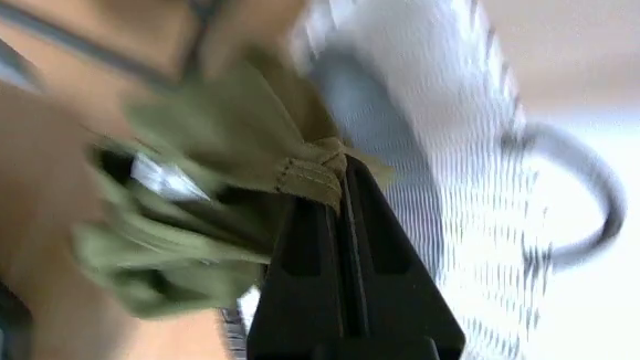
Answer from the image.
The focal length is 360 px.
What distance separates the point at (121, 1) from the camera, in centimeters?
Looks like 52.9 cm.
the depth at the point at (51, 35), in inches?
Roughly 19.2 in.
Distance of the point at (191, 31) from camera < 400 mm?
No
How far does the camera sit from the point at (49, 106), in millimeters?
The camera is 494 mm from the point at (49, 106).
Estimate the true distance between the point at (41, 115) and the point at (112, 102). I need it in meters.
About 0.095 m, straight-line.
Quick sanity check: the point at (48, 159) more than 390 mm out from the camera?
Yes
